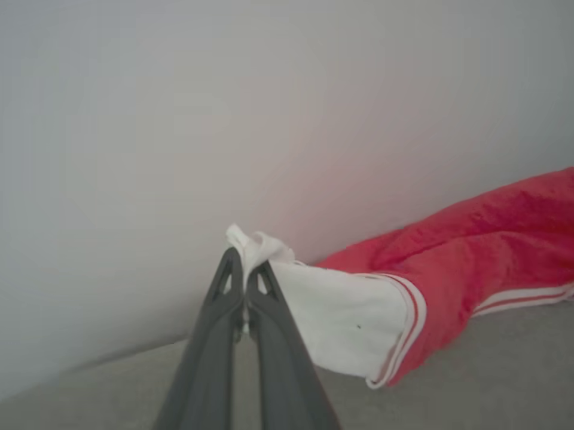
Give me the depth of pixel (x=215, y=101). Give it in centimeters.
~22.4 cm

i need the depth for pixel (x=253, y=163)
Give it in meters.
~0.260 m

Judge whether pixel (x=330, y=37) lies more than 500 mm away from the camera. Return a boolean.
false

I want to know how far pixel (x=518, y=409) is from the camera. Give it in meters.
~0.196 m

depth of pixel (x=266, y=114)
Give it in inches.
~9.2 in

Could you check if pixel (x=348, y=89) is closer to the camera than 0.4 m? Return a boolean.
true

